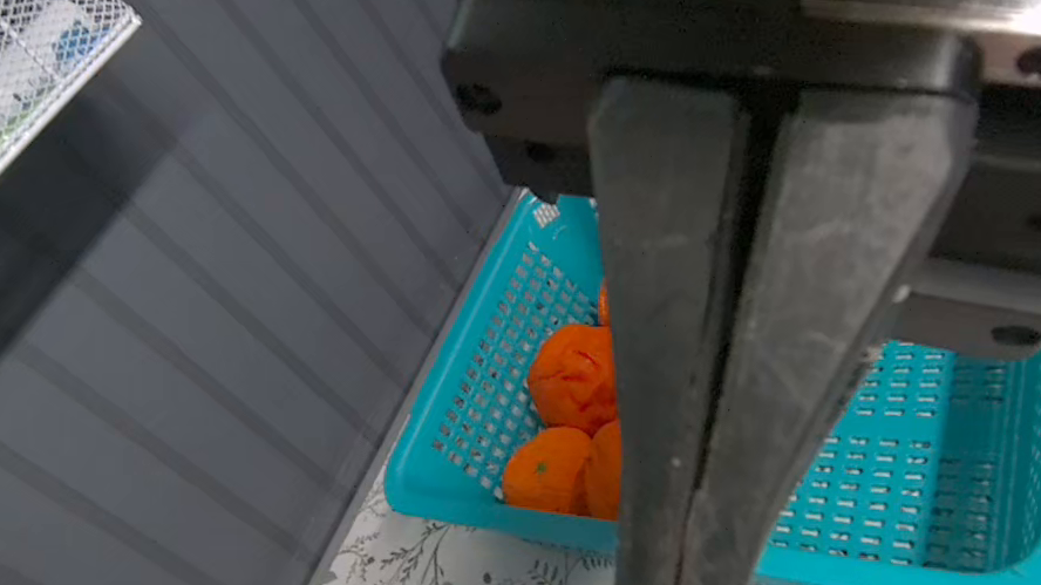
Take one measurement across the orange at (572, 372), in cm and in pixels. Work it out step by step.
Actual size: about 6.1 cm
Opposite edges: (572, 325), (572, 426)
Size in pixels = 426 - 325 = 101 px
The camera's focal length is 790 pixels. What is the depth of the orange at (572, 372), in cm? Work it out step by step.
Distance from the camera = focal length * actual size / size in pixels = 790 * 6.1 / 101 = 47.7 cm
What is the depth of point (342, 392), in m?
0.69
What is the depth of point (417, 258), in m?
0.75
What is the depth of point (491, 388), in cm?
53.2
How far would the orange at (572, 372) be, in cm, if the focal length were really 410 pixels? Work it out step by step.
Distance from the camera = focal length * actual size / size in pixels = 410 * 6.1 / 101 = 24.8 cm
